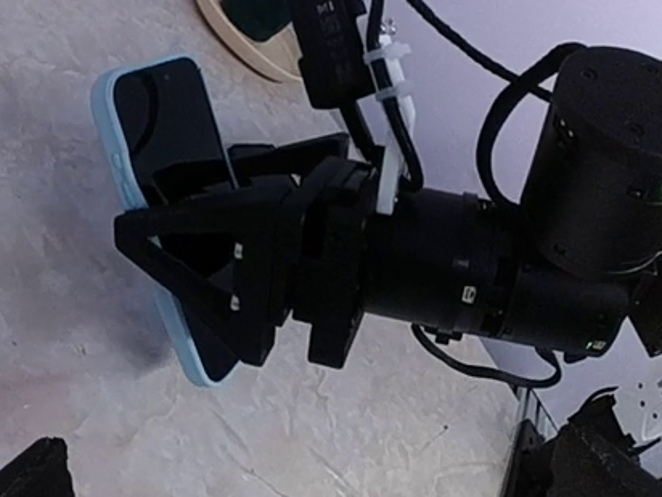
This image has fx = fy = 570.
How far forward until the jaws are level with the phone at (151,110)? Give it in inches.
6 inches.

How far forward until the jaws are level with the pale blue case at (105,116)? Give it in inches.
6 inches.

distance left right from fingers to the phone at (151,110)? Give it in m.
Left by 0.07 meters.

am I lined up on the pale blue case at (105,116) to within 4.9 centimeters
No.

